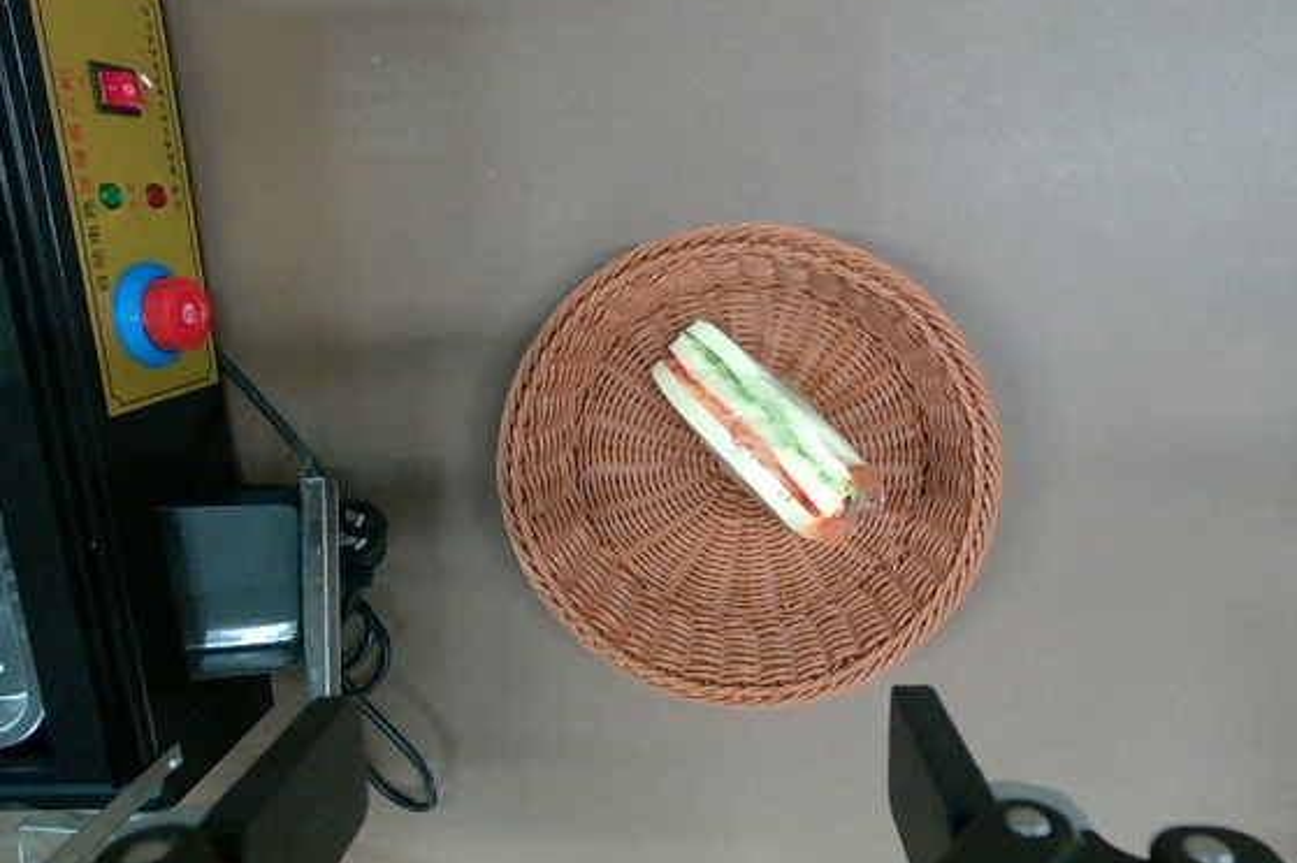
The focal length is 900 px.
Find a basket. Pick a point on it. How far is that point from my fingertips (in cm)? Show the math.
Where the fingertips would meet: at (682, 687), depth ≈ 16.3 cm
Basket: at (653, 555), depth ≈ 58.1 cm
Ahead = object depth - fingertip depth = 58.1 - 16.3 = 41.8 cm
Right of the fingertips ≈ -5.0 cm
Down from the fingertips ≈ 4.8 cm
Distance = √(ahead² + right² + down²) = √(41.8² + (-5.0)² + 4.8²) = 42.4 cm
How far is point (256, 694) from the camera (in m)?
0.592
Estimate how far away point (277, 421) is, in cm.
58.1
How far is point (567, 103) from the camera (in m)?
0.535
